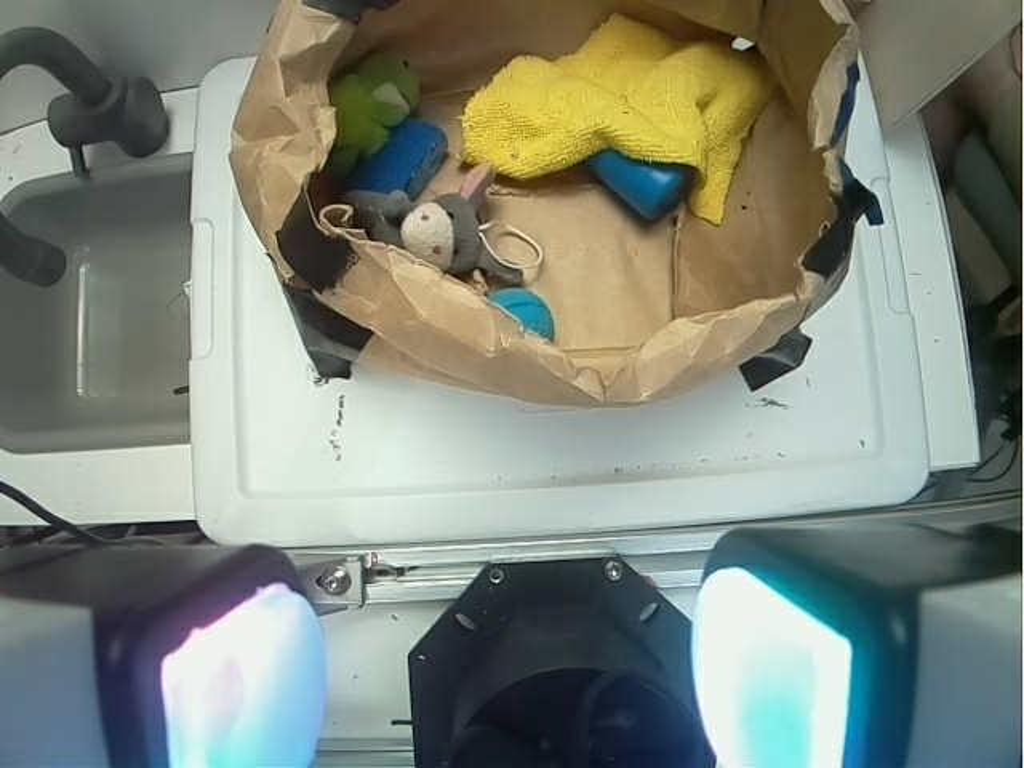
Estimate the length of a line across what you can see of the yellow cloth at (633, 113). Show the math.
Actual size ≈ 14.0 cm
Edges: (492, 78), (745, 141)
Size in pixels = √((745 − 492)² + (141 − 78)²) = 261 px
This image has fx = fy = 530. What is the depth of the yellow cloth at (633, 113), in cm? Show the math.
Distance from the camera = focal length × actual size ÷ size in pixels = 530 × 14.0 ÷ 261 = 28.4 cm
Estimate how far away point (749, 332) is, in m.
0.169
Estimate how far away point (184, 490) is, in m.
0.313
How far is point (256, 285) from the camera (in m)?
0.303
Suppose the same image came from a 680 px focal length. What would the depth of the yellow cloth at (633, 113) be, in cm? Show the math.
Distance from the camera = focal length × actual size ÷ size in pixels = 680 × 14.0 ÷ 261 = 36.5 cm
